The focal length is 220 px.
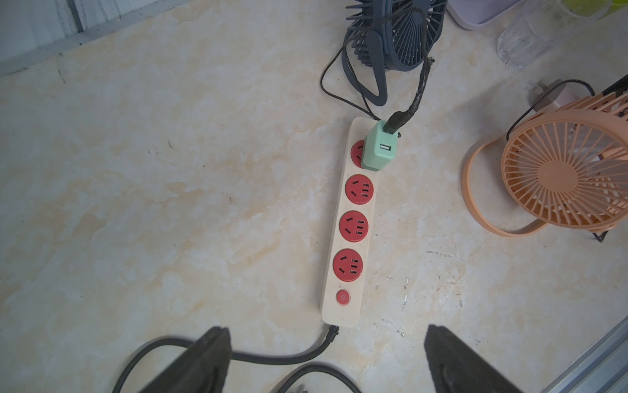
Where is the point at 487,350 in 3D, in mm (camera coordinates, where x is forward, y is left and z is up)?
(292, -220, -177)

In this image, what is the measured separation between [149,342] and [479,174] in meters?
0.486

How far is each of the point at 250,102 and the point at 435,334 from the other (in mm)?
327

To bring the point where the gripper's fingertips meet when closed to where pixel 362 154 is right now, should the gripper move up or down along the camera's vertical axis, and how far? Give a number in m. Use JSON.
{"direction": "up", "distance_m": 0.113}

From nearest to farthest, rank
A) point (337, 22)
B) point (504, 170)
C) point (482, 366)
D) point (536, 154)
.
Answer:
1. point (482, 366)
2. point (536, 154)
3. point (504, 170)
4. point (337, 22)

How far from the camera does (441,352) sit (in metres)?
0.080

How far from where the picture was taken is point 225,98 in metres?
0.311

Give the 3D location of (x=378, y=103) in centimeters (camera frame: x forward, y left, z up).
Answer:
(30.3, -7.9, 13.4)

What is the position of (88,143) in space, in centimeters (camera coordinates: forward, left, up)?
(28.8, 30.6, 7.9)

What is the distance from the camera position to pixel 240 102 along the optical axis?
31.1 cm

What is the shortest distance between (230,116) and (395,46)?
227mm

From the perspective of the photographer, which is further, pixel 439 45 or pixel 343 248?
pixel 439 45

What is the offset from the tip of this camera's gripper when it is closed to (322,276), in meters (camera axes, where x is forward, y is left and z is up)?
(0.193, -0.002, -0.034)

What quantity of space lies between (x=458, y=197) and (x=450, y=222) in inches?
1.47

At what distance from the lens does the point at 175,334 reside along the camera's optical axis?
10.42 inches

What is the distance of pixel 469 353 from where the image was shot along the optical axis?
7.7cm

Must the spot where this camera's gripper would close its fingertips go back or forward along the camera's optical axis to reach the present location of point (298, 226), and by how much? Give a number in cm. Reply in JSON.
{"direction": "forward", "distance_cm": 19.9}

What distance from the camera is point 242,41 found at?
32.5 centimetres

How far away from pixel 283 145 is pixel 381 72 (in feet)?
0.493

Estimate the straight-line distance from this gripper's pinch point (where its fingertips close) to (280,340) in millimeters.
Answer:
212

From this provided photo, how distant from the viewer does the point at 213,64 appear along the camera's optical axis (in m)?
0.316

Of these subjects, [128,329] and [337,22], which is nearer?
[128,329]

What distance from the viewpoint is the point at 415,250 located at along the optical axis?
0.302 metres

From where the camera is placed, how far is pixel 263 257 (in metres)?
0.285

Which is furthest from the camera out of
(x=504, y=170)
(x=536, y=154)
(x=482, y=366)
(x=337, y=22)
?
(x=337, y=22)

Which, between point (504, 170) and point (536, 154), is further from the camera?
point (504, 170)

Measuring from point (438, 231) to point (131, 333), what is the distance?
40.9 cm
